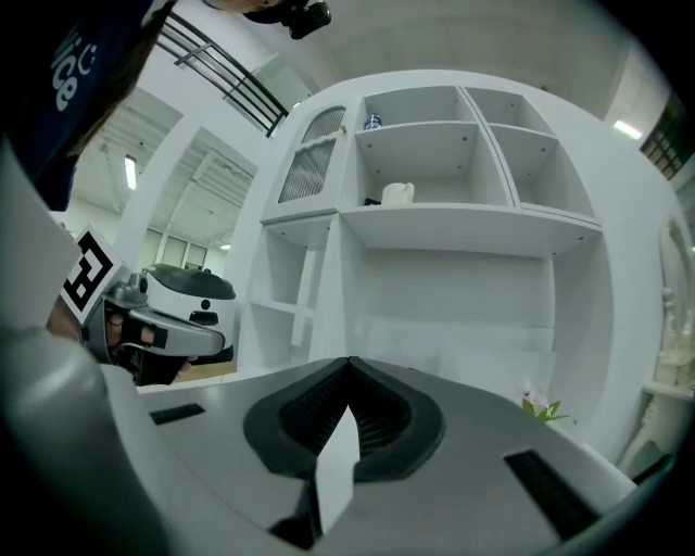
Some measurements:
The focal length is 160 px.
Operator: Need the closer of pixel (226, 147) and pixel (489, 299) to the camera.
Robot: Pixel (489, 299)
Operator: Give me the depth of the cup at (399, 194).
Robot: 38.9 centimeters
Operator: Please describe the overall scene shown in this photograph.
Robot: A wide-angle view shows a large white shelving unit with mostly empty compartments, seen from just behind a grey and black gripper. A person in a dark shirt is at the left, with a hand on a grey handheld device bearing a black-and-white square marker, and a white appliance with a dark lid stands nearby. A plant with green leaves is visible at the lower right, and ceiling lights illuminate the room.
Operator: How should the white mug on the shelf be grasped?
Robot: Gently, by its handle or sides.
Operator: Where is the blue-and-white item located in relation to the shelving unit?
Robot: On an upper shelf.
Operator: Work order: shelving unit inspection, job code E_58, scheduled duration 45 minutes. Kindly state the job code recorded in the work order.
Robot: The job code recorded in the work order is E_58.
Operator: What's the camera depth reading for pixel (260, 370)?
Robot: 47.6 centimeters
